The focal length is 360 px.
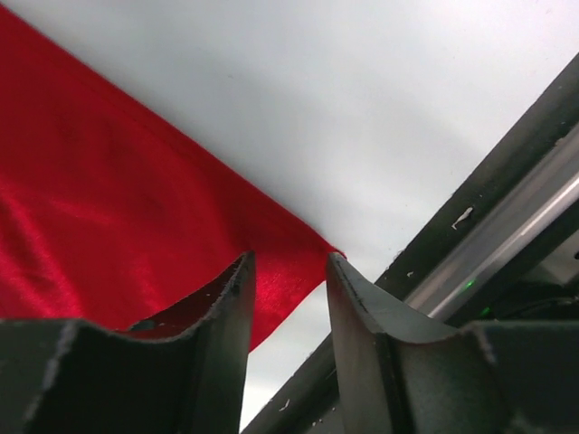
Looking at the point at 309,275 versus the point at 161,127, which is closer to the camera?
the point at 161,127

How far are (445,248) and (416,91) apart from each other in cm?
10.1

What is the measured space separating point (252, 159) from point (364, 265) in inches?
3.02

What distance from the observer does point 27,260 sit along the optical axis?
15.3 cm

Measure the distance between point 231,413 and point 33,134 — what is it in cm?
11.5

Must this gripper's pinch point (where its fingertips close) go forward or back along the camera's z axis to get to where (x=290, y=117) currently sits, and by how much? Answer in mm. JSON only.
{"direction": "back", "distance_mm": 21}

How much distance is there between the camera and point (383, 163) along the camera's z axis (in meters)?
0.142

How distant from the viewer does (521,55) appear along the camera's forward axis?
4.82 inches

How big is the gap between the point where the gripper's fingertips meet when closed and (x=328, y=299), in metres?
0.026

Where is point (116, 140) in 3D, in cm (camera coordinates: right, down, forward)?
(-6.2, -2.7, 12.5)

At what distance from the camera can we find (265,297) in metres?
0.174

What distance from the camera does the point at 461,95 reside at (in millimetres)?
129

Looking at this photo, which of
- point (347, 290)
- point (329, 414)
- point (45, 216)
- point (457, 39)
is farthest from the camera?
point (329, 414)

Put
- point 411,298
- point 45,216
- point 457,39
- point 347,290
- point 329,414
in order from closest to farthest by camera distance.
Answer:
point 347,290, point 457,39, point 45,216, point 411,298, point 329,414

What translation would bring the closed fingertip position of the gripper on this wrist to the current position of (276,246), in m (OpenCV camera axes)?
(-0.005, -0.003, 0.010)

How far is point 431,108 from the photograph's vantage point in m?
0.131

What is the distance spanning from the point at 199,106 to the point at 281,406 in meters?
0.223

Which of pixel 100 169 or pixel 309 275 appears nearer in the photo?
pixel 100 169

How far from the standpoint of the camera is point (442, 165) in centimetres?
14.5

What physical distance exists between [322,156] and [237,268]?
0.181ft

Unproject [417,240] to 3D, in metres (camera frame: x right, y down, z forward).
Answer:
(0.068, 0.013, 0.188)

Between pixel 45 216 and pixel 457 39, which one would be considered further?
pixel 45 216

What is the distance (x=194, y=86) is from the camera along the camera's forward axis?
121mm

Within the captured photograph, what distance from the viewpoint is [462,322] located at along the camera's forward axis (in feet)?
0.611

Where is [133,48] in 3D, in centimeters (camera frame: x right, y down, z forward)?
(-5.1, -5.5, 11.3)

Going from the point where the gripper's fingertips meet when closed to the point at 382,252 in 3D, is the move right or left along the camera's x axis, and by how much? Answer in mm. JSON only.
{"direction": "right", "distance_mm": 45}

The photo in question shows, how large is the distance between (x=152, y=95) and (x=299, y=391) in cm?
21.8
